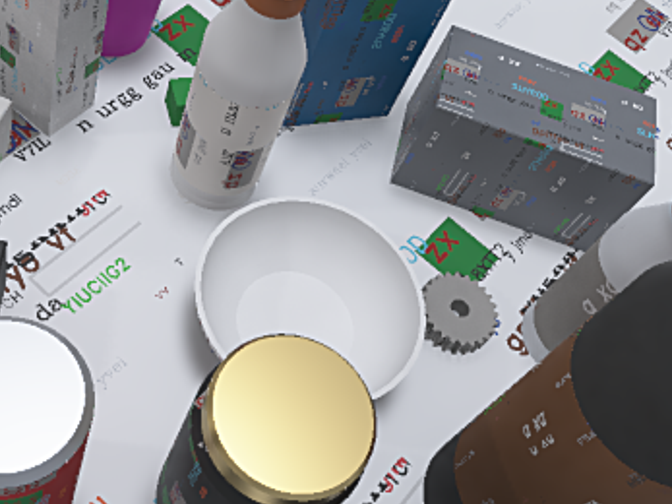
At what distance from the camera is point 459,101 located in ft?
1.78

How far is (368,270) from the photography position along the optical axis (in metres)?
0.54

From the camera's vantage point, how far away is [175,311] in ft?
1.67

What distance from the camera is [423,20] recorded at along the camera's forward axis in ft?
1.80

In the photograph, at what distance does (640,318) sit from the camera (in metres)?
0.34

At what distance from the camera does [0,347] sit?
0.34m

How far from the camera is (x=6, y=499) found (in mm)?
332
